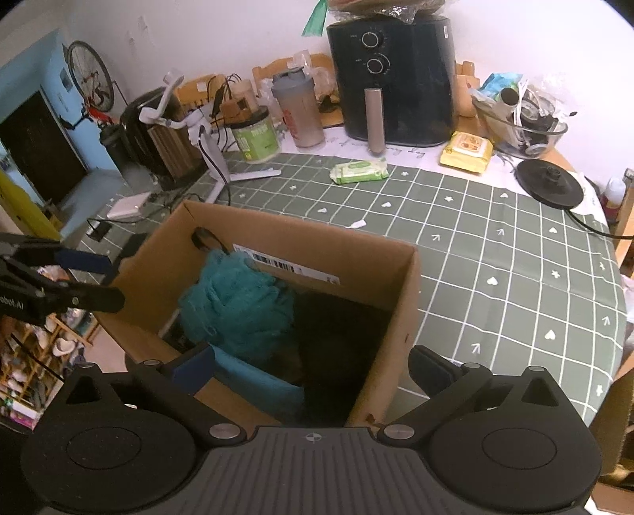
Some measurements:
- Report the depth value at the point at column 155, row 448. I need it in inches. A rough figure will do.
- 2 inches.
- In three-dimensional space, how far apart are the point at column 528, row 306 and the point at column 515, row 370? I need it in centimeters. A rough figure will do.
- 9 centimeters.
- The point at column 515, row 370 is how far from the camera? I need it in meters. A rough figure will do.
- 0.27 meters.
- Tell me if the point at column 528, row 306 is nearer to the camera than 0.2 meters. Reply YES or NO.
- NO.
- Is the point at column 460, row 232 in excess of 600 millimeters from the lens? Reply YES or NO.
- NO.
